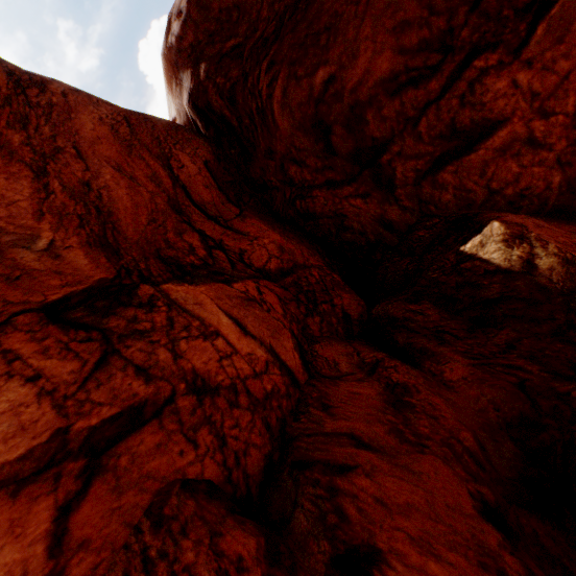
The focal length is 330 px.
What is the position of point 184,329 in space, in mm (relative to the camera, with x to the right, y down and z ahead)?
(-1616, 637, 5125)

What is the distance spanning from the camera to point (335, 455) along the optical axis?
397 centimetres

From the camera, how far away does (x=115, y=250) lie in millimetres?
6037

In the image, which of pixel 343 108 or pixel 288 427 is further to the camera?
pixel 343 108

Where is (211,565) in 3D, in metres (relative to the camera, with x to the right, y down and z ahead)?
(-0.63, 2.27, 2.73)

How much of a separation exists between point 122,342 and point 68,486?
70.0 inches

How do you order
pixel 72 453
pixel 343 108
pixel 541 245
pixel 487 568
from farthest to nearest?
pixel 343 108 > pixel 541 245 > pixel 72 453 > pixel 487 568

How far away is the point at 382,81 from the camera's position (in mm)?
7833

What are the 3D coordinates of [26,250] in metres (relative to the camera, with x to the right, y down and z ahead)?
(-4.23, -0.60, 5.25)

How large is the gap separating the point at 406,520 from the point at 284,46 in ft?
34.3

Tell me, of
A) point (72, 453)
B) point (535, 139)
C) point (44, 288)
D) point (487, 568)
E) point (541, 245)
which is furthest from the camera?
point (535, 139)

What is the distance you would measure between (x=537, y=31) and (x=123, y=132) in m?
9.21

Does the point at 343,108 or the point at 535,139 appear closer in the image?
the point at 535,139

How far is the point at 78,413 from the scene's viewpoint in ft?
12.2

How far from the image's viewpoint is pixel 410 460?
4017 millimetres

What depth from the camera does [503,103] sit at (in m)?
6.91

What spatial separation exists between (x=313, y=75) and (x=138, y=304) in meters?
7.33

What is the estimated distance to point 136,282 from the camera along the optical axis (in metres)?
5.51

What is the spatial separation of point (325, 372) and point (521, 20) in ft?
24.2

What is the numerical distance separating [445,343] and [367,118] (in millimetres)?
5638

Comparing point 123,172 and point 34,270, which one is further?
point 123,172

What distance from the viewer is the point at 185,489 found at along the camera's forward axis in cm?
353

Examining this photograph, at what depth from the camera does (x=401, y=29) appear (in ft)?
23.8
